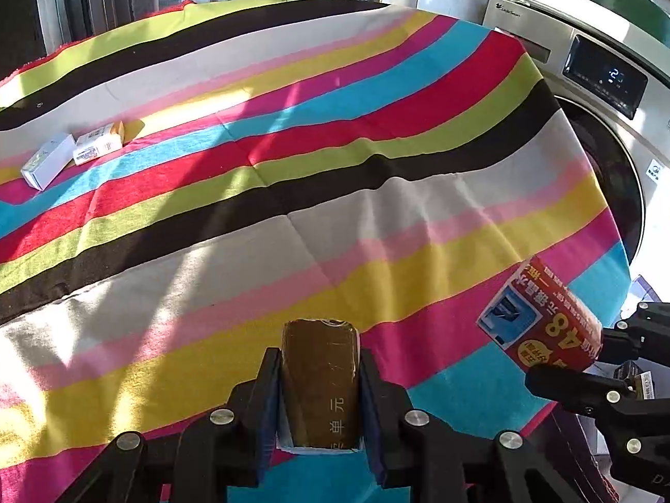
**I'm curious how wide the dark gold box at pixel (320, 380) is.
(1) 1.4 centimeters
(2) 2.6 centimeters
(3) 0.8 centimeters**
(2) 2.6 centimeters

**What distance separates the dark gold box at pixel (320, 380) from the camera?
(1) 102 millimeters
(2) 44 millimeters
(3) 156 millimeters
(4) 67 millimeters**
(1) 102 millimeters

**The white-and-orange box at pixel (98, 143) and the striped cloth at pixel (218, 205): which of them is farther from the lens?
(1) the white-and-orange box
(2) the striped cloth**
(1) the white-and-orange box

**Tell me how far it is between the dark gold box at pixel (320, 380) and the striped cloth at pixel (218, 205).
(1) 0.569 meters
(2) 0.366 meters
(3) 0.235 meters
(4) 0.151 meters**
(3) 0.235 meters

